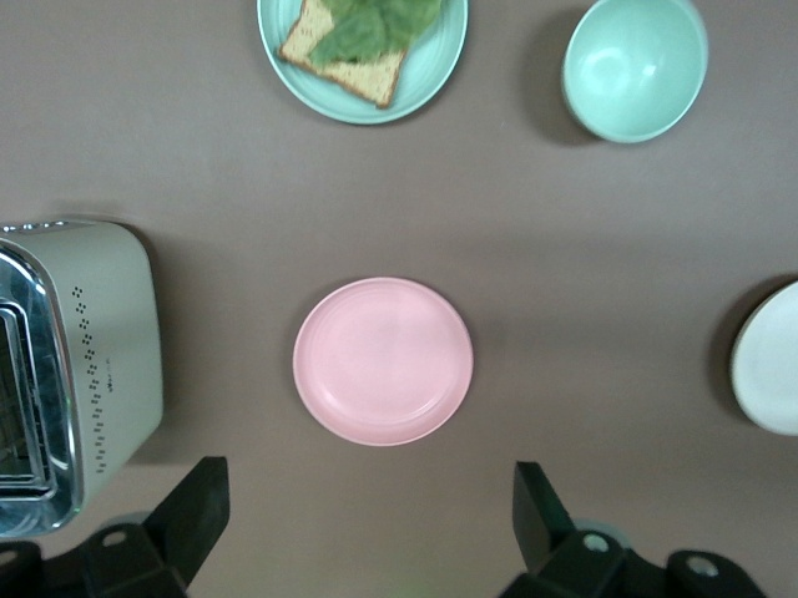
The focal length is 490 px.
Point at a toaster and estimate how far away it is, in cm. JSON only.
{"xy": [81, 385], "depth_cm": 38.8}
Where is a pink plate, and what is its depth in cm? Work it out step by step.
Position in the image: (383, 355)
Endpoints: (293, 361), (471, 361)
Size in pixels = 471 − 293 = 178 px
Actual size ≈ 20.2 cm
Distance = focal length × actual size ÷ size in pixels = 490 × 20.2 ÷ 178 = 55.6 cm
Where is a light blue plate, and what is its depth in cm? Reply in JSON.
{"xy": [430, 61], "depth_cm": 48.3}
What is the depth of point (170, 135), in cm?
49.5
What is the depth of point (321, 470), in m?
0.592
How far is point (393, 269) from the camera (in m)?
0.540
